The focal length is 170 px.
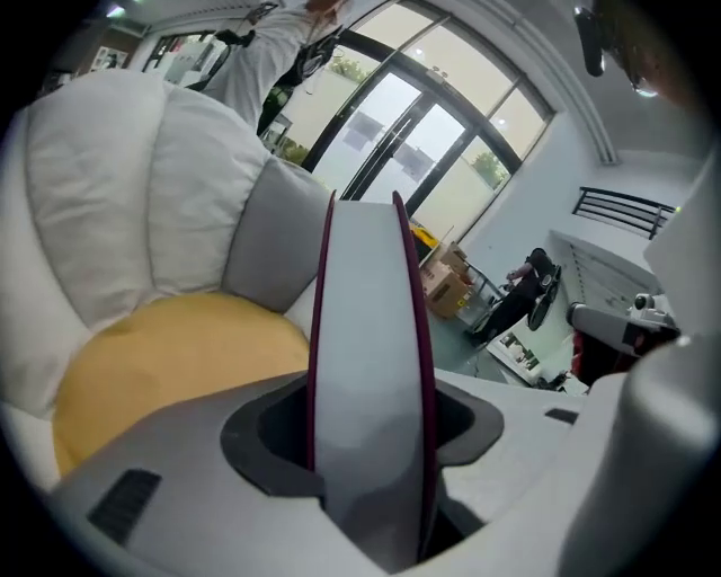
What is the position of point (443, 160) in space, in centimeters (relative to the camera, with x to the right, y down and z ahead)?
(116.7, -184.2, 198.4)

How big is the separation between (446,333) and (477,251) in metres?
1.49

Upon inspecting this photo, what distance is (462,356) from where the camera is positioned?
1.66 m

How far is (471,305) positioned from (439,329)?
1.20 metres

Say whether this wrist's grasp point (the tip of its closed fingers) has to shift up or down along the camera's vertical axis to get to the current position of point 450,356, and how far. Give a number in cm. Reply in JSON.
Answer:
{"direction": "down", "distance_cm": 63.4}

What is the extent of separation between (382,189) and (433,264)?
1290 mm

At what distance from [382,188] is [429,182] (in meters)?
0.70

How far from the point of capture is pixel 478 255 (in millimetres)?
2431

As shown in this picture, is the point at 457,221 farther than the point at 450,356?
Yes

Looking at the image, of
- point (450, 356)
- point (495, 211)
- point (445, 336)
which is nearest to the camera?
point (450, 356)

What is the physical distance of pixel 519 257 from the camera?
2375mm

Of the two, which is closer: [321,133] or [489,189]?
[321,133]

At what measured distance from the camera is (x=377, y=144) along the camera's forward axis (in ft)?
6.39

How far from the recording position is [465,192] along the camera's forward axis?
222.7 centimetres

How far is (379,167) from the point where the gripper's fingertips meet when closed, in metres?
2.67

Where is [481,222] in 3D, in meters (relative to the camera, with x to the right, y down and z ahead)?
(1.895, -1.043, 2.290)

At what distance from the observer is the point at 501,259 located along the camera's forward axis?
2.43 metres

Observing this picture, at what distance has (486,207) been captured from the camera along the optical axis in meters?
2.28

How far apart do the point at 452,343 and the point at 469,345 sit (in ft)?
1.45

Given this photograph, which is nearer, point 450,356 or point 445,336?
point 450,356

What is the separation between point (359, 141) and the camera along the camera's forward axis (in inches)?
76.49

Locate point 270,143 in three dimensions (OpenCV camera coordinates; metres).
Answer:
(-0.936, -1.485, 1.312)

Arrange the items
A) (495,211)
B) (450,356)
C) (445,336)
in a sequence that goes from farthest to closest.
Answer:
(495,211)
(445,336)
(450,356)

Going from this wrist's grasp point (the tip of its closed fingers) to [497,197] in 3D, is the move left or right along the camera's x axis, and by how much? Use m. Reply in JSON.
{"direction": "right", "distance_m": 2.181}

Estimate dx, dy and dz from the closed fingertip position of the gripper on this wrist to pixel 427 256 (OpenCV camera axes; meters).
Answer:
(0.851, -0.472, 2.032)

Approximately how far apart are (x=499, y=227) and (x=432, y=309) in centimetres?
179.0

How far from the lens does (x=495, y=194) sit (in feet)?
7.14
